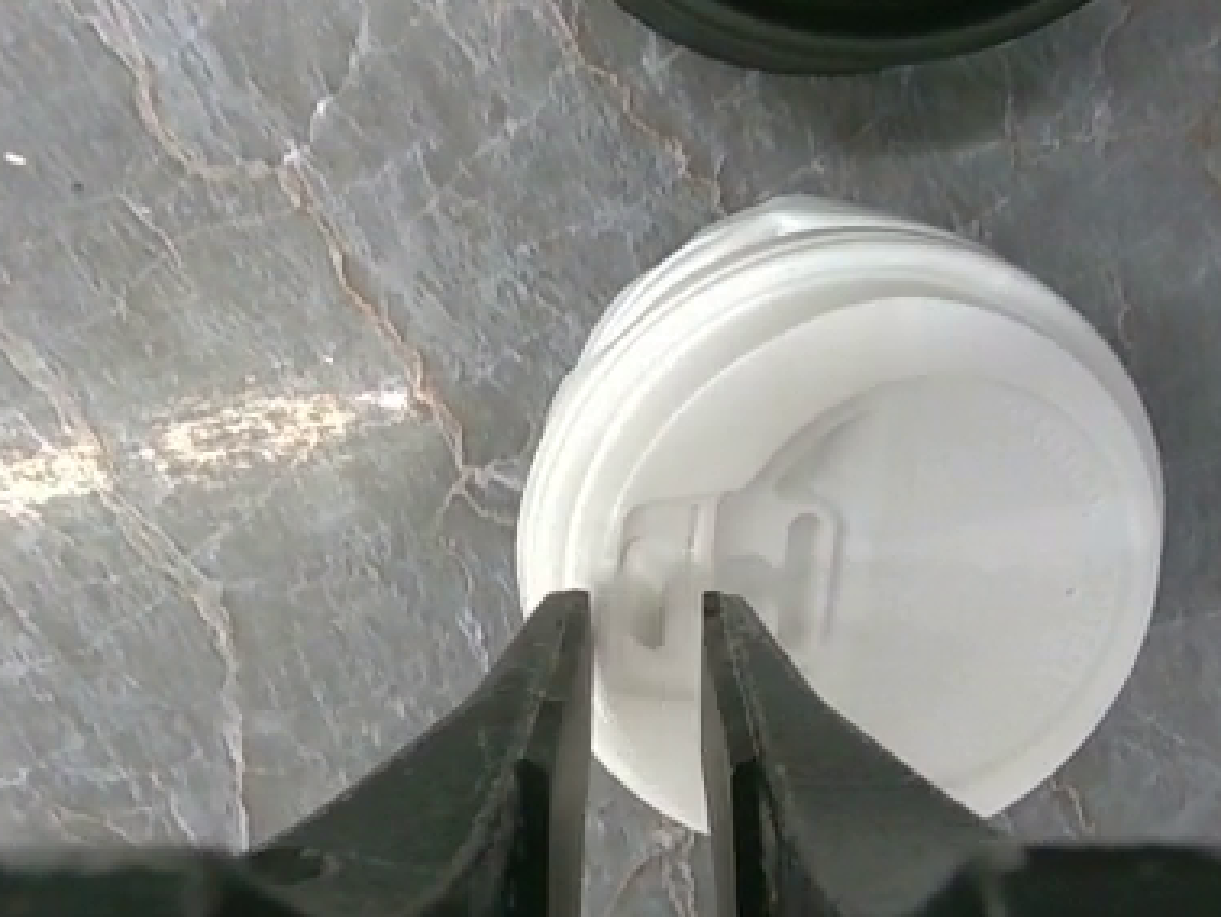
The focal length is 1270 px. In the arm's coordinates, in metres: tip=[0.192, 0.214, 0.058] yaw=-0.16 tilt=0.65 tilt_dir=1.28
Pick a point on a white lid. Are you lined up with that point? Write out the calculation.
White lid: at (922, 485)
Going straight down, the gripper lands at: (636, 590)
Gap right in the image: about 0.037 m
Gap up in the image: about 0.013 m
Image right, in the arm's axes = (cos(yaw), sin(yaw)) = (cos(-0.16), sin(-0.16)) = (0.987, -0.159)
Image up, in the arm's axes = (-sin(yaw), cos(yaw)) = (0.159, 0.987)
Move = gap right * image right + gap up * image up = 0.037 * (0.987, -0.159) + 0.013 * (0.159, 0.987) = (0.039, 0.007) m
Goal = tip + move = (0.192, 0.214) + (0.039, 0.007) = (0.231, 0.221) m
Distance to move = sqrt(0.039^2 + 0.007^2) = 0.040 m
Lined up (within 0.02 m)? 0.040 >= 0.02, so no
